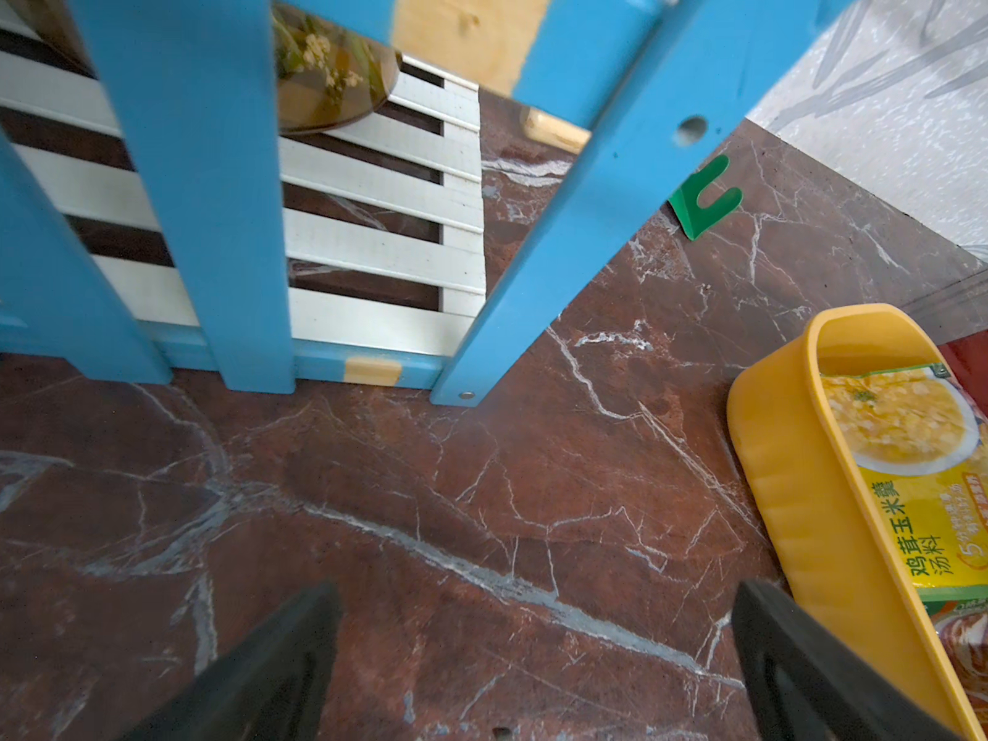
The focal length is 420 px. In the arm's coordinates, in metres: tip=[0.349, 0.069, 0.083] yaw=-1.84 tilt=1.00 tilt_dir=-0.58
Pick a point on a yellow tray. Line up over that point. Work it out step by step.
Yellow tray: at (840, 559)
Going straight down, the gripper lands at: (451, 598)
Gap right in the picture ≈ 0.175 m
Gap up in the picture ≈ 0.013 m
Picture right, in the arm's axes = (cos(yaw), sin(yaw)) = (cos(-1.84), sin(-1.84)) = (-0.266, -0.964)
Picture up, in the arm's axes = (-sin(yaw), cos(yaw)) = (0.964, -0.266)
Move = gap right × picture right + gap up × picture up = 0.175 × (-0.266, -0.964) + 0.013 × (0.964, -0.266) = (-0.034, -0.172) m
Target = tip + move = (0.349, 0.069) + (-0.034, -0.172) = (0.315, -0.103) m
Distance to move = √((-0.034)² + (-0.172)²) = 0.175 m
Lined up before moving (within 0.02 m)? 0.175 ≥ 0.02, so no
